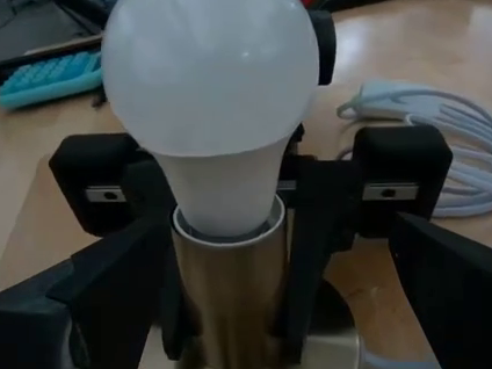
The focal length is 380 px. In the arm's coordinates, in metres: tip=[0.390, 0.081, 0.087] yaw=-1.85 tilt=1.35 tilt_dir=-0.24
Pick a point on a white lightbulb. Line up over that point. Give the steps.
White lightbulb: at (209, 65)
Where the gripper would land: (279, 228)
Error right in the picture ≈ -0.010 m
Error up in the picture ≈ 0.001 m
Picture right, in the arm's axes = (cos(yaw), sin(yaw)) = (cos(-1.85), sin(-1.85)) = (-0.276, -0.961)
Picture up, in the arm's axes = (-sin(yaw), cos(yaw)) = (0.961, -0.276)
Move = error right × picture right + error up × picture up = -0.010 × (-0.276, -0.961) + 0.001 × (0.961, -0.276) = (0.004, 0.009) m
Target = tip + move = (0.390, 0.081) + (0.004, 0.009) = (0.394, 0.090) m
Distance to move = √(0.004² + 0.009²) = 0.010 m
Lined up to begin with (within 0.02 m)? 0.010 < 0.02, so yes
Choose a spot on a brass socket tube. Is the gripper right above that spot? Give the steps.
Brass socket tube: at (223, 290)
Where the gripper would land: (279, 228)
Error right in the picture ≈ -0.021 m
Error up in the picture ≈ -0.004 m
Picture right, in the arm's axes = (cos(yaw), sin(yaw)) = (cos(-1.85), sin(-1.85)) = (-0.276, -0.961)
Picture up, in the arm's axes = (-sin(yaw), cos(yaw)) = (0.961, -0.276)
Move = error right × picture right + error up × picture up = -0.021 × (-0.276, -0.961) + (-0.004) × (0.961, -0.276) = (0.002, 0.021) m
Target = tip + move = (0.390, 0.081) + (0.002, 0.021) = (0.392, 0.102) m
Distance to move = √(0.002² + 0.021²) = 0.021 m
Lined up (within 0.02 m)? 0.021 ≥ 0.02, so no
